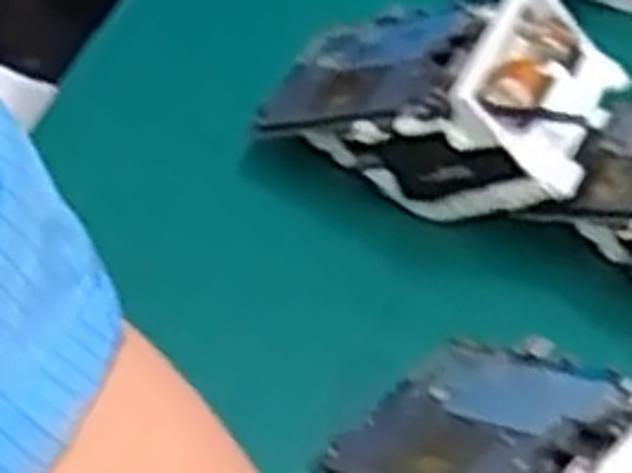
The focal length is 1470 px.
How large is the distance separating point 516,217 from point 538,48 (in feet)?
0.205

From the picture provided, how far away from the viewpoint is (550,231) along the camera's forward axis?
509 mm

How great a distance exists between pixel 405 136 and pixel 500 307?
0.065 meters

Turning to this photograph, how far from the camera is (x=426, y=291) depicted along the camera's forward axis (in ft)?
1.649

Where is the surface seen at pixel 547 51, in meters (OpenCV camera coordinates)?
(0.081, -0.065, 0.520)

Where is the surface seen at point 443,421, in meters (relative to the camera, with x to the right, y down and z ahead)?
(0.036, 0.053, 0.426)

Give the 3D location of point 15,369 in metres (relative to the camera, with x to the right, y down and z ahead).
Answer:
(-0.062, 0.028, 0.302)

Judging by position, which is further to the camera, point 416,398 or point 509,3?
point 509,3

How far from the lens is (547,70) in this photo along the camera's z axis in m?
0.510

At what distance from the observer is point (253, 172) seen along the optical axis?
0.535m

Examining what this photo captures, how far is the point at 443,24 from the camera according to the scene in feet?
1.732

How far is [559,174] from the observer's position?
487 mm

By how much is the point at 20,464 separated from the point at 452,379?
17.4cm

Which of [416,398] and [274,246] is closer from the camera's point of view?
[416,398]

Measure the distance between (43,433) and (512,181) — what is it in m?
0.230

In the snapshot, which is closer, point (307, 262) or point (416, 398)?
point (416, 398)

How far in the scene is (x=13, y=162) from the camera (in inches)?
12.28

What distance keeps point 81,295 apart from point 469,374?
0.525ft

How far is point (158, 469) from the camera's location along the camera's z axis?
31.0 cm

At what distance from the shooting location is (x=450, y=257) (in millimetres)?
512

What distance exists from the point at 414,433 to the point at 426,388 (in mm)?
20
